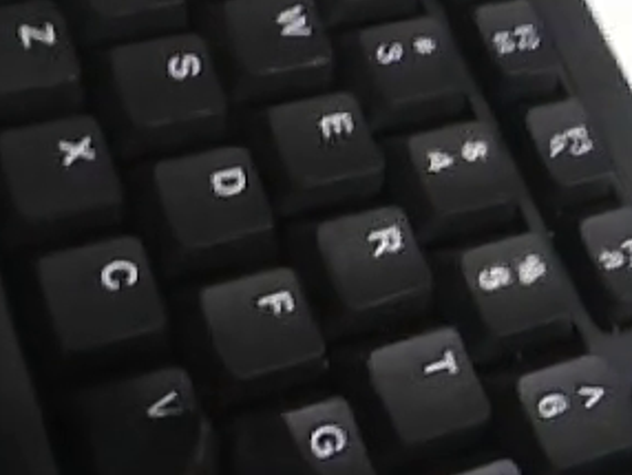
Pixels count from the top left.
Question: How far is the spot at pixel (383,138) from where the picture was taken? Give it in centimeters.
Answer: 17 centimeters

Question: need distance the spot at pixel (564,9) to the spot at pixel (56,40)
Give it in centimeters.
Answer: 9 centimeters

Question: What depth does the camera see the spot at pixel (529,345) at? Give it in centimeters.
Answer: 16 centimeters

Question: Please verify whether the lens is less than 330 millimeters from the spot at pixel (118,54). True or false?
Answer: true

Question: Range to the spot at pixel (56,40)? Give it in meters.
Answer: 0.15 meters

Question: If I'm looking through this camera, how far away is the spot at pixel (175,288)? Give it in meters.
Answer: 0.14 meters

